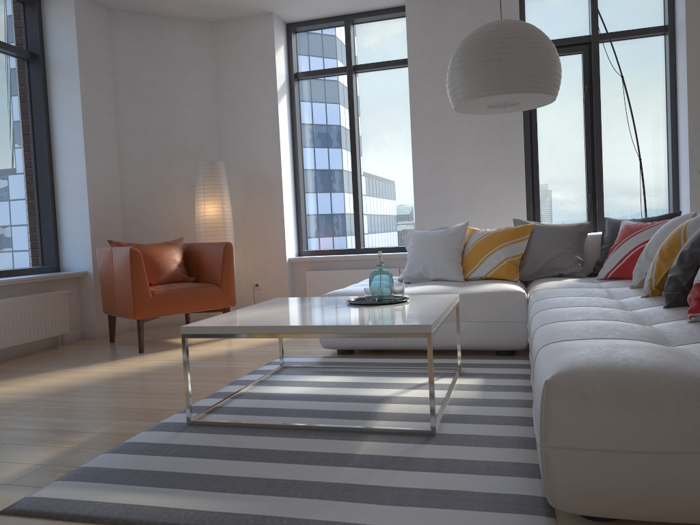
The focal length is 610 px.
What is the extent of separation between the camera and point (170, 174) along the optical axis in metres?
5.90

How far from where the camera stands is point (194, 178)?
19.7ft

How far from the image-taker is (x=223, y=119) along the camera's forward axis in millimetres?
6110

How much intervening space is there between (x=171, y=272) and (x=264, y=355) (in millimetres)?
1244

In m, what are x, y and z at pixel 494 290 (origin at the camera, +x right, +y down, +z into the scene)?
(0.89, 0.17, 3.74)

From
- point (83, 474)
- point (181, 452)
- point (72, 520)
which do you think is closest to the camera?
point (72, 520)

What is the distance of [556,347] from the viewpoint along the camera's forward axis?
192 centimetres

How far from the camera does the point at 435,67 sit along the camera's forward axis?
552 centimetres

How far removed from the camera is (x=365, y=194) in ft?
20.5

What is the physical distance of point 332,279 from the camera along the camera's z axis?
5.94m

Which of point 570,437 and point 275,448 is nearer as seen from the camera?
point 570,437

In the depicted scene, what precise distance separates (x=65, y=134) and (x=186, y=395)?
360 cm

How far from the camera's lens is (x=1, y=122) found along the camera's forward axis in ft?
16.3

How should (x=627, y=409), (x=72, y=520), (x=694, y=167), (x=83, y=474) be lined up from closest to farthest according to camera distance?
(x=627, y=409), (x=72, y=520), (x=83, y=474), (x=694, y=167)

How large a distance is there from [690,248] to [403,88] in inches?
157

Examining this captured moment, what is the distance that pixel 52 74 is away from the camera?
17.3 ft

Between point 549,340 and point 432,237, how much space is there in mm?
2451

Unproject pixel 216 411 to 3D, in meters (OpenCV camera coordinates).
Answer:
(-0.62, 0.70, 2.82)

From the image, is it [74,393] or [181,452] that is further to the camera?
[74,393]

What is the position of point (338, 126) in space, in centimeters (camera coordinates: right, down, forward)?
(-12, -140, 627)

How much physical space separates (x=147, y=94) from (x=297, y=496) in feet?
16.1

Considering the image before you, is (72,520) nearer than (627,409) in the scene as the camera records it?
No

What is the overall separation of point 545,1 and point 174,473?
535 cm
